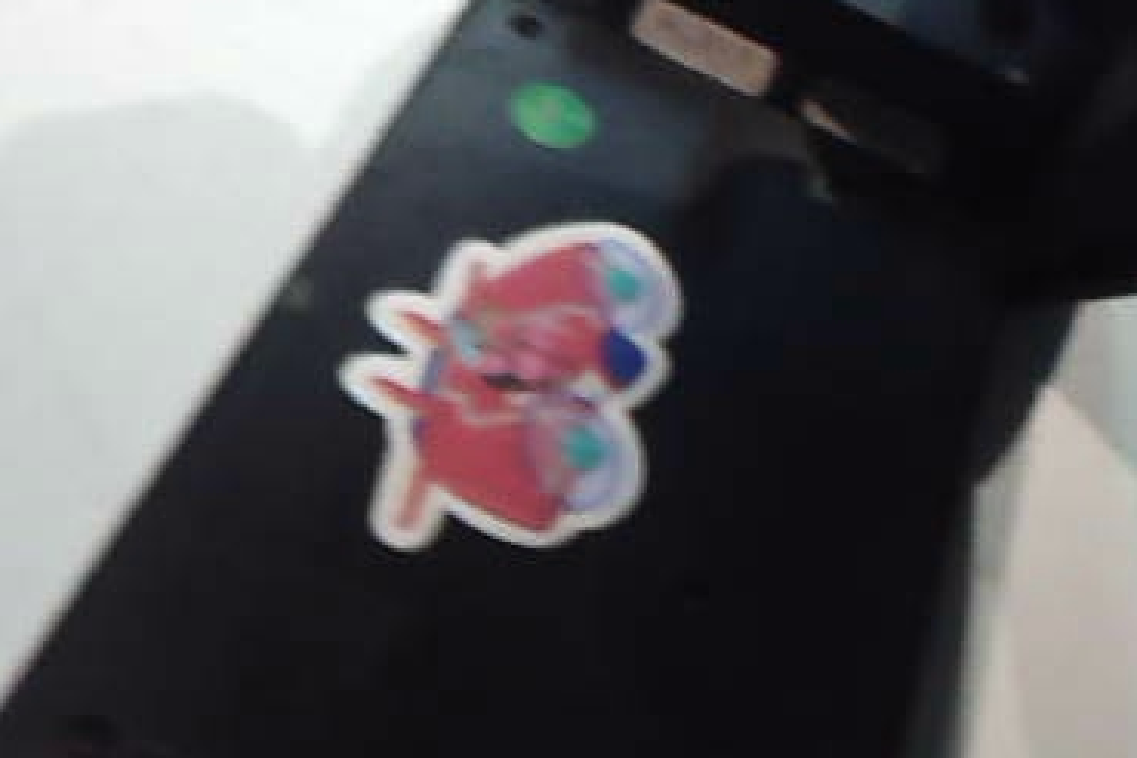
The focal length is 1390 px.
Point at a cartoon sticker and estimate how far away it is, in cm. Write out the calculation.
Location: (525, 362)
Edges: (380, 415), (666, 367)
Span in the image = sqrt((666 - 380)**2 + (415 - 367)**2) = 290 px
Real span ~ 3.4 cm
Depth = focal length * real span / span in the image = 1390 * 3.4 / 290 = 16.3 cm
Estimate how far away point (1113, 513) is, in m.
0.210
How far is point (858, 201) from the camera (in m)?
0.182
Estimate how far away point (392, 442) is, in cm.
14.6
